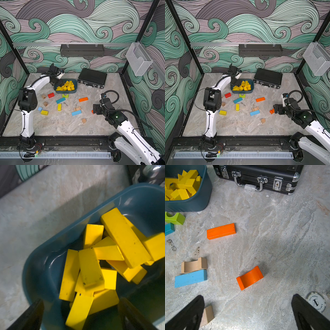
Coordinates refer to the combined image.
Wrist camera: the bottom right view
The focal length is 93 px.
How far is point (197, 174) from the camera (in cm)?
34.6
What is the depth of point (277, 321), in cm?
21.4
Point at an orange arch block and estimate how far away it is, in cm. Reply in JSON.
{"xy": [249, 277], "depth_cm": 24.0}
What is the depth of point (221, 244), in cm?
28.9
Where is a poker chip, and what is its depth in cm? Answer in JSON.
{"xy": [316, 301], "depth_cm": 21.4}
